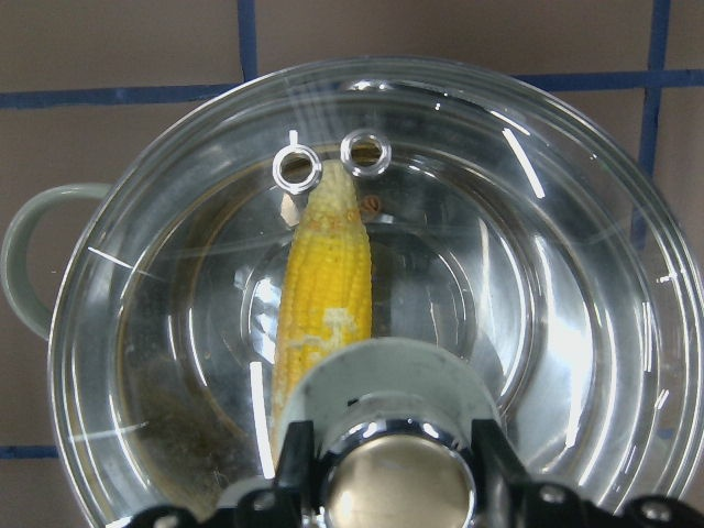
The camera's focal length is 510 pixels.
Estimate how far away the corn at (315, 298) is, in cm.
24.9
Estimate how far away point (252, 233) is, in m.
0.251
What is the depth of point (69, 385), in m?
0.189
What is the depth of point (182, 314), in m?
0.243
